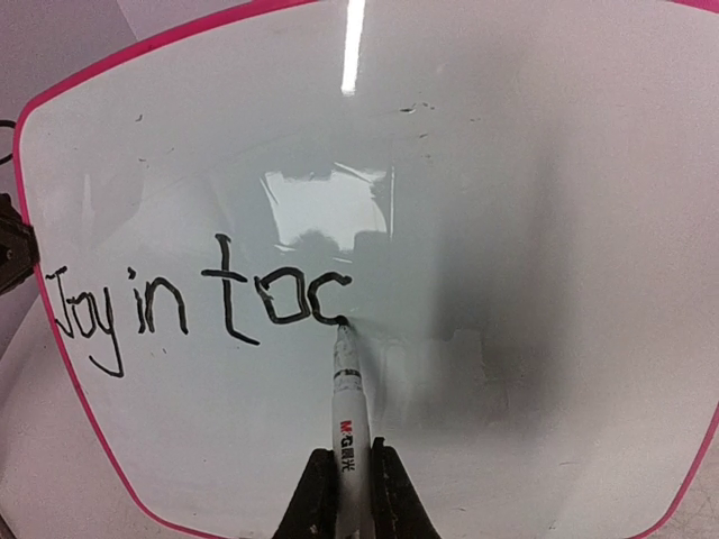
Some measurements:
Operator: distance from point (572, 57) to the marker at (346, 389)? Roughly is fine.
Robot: It's about 5 inches.
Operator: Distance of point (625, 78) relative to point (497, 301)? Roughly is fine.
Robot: I get 4 inches.
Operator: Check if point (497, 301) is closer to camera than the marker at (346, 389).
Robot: Nope
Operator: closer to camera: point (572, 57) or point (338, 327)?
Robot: Point (572, 57), it seems.
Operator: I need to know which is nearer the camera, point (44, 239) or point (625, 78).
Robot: It looks like point (625, 78) is nearer.
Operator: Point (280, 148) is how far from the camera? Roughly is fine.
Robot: Close to 5 inches.
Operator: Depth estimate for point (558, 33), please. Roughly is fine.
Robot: 4 inches from the camera.
